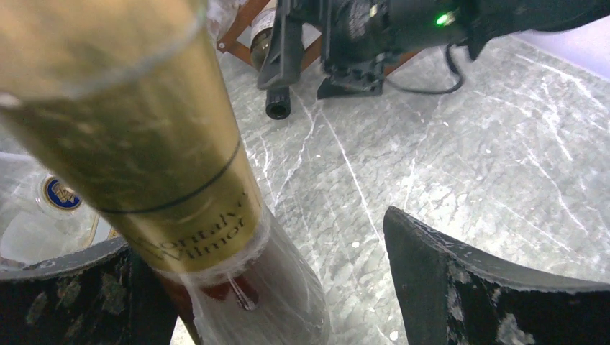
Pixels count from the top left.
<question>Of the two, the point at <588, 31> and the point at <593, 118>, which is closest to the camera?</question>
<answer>The point at <593, 118></answer>
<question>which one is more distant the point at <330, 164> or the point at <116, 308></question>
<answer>The point at <330, 164></answer>
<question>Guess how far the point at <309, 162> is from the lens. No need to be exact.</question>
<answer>0.41 m</answer>
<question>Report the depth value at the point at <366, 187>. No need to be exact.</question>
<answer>0.38 m</answer>
